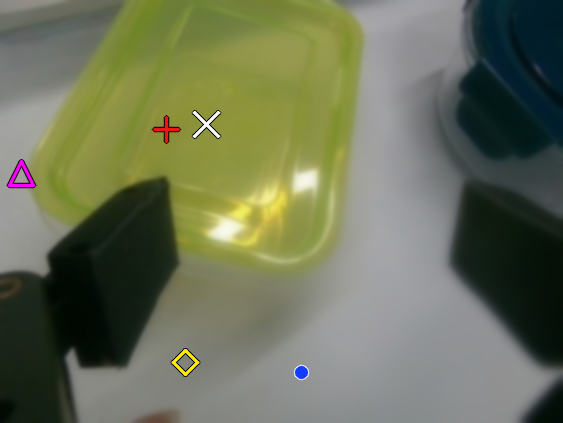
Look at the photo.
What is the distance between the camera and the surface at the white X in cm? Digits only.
21.0
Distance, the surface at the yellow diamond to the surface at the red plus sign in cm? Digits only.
11.7
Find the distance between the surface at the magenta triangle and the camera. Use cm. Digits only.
17.8
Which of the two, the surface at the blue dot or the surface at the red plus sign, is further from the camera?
surface at the red plus sign
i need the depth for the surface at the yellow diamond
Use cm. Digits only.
15.5
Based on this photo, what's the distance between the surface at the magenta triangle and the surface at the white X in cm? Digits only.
9.1
